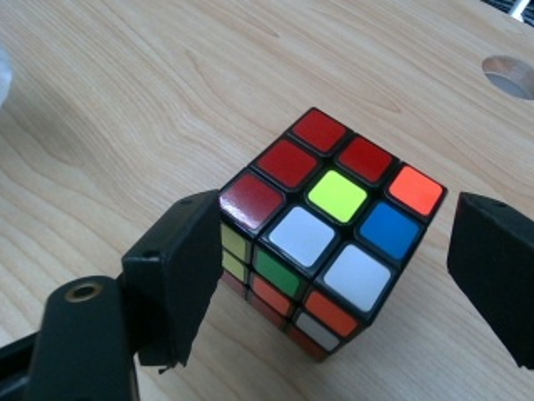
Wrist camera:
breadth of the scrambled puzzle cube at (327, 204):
4.6 cm.
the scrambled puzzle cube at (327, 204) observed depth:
8.9 cm.
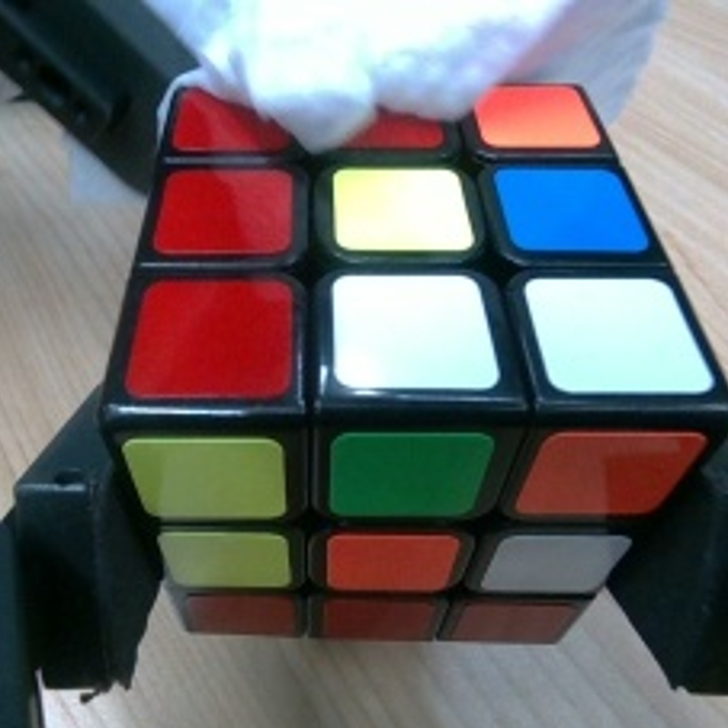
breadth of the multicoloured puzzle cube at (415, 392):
4.9 cm.
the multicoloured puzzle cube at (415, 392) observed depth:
5.4 cm.
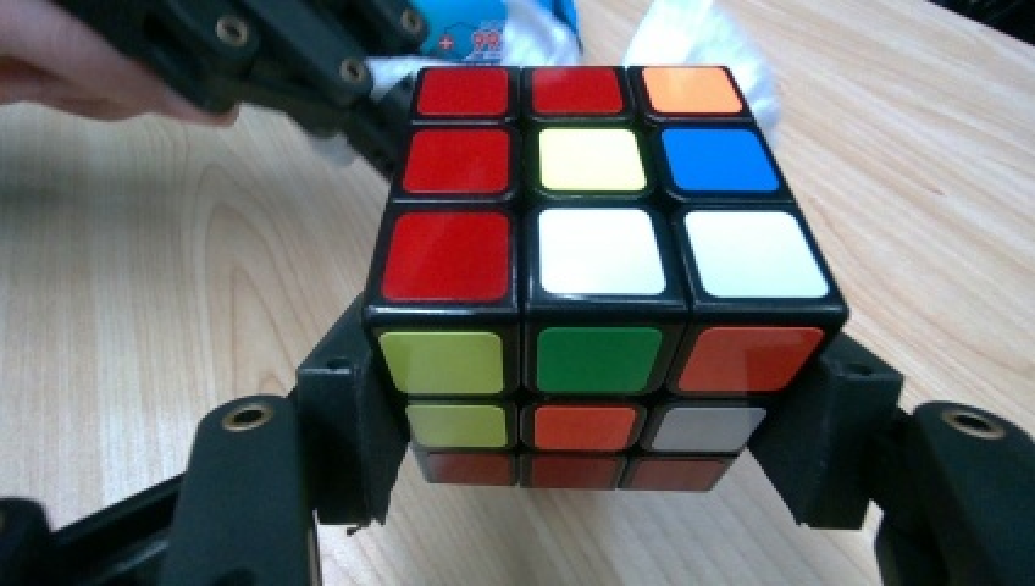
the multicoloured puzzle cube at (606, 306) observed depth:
5.4 cm.
